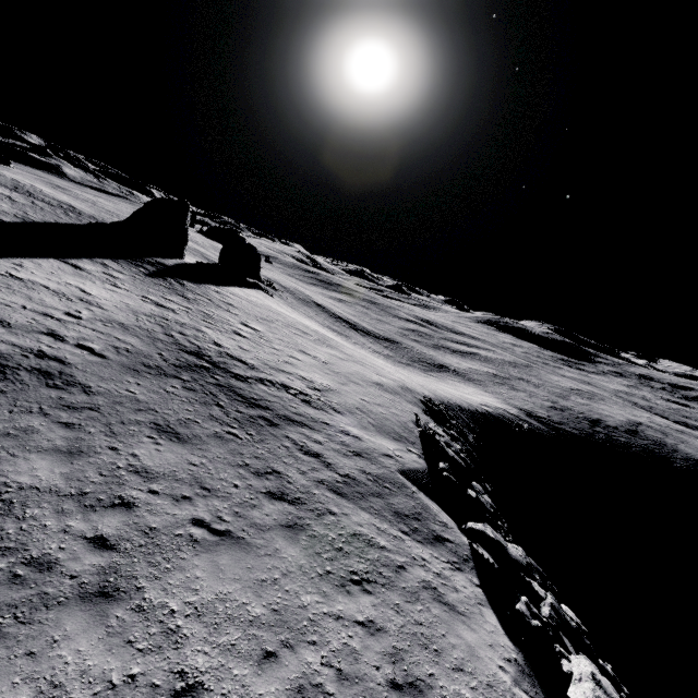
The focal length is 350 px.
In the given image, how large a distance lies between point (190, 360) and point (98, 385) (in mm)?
4655

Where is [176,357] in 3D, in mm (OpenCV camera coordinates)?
(-7898, 374, 15945)

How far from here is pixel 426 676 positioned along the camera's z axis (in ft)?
22.3

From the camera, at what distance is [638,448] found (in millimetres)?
65125

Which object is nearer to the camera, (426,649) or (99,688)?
(99,688)

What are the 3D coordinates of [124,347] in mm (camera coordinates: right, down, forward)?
(-9553, -70, 14875)

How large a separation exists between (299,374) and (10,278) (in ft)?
48.3

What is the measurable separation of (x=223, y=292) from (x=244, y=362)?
1755 cm

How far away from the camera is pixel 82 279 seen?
20656 mm

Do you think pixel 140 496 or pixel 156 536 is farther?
pixel 140 496

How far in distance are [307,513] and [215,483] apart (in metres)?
2.67

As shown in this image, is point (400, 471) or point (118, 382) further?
point (400, 471)

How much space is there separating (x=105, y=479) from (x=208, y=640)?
4592 mm

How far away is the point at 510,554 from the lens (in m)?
11.5

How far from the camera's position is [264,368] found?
19.0 m

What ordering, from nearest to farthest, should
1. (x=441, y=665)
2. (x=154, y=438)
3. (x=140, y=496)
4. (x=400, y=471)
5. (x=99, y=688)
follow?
(x=99, y=688) < (x=441, y=665) < (x=140, y=496) < (x=154, y=438) < (x=400, y=471)

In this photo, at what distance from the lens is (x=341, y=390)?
812 inches

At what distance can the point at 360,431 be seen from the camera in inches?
653

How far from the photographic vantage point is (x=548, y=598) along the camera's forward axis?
10.4m

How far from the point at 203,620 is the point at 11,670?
2.57m

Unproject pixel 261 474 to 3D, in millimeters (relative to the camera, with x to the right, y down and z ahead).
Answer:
(-2683, 3849, 10664)

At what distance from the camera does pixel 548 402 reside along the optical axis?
7594cm

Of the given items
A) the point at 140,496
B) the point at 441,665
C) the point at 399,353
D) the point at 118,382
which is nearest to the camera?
the point at 441,665
